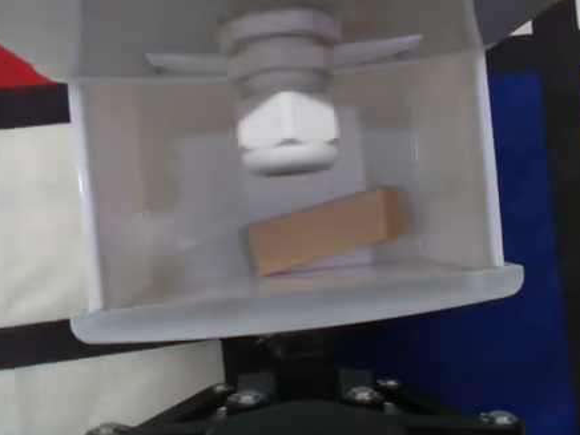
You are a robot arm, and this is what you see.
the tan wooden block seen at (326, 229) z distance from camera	11.1 inches
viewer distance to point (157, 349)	12.2 inches
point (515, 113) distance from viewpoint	12.6 inches
